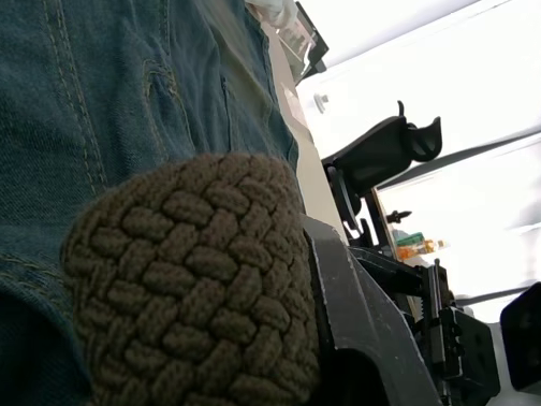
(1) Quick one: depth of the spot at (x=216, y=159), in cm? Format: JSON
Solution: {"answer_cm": 6.8}
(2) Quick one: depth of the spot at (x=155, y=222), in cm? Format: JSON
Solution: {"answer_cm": 6.0}
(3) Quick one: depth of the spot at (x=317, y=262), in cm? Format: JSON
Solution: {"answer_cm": 7.1}
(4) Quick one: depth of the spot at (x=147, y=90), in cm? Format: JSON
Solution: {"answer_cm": 21.4}
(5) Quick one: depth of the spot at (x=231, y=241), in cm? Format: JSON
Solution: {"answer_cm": 6.0}
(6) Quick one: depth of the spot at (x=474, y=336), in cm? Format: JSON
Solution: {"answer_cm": 22.9}
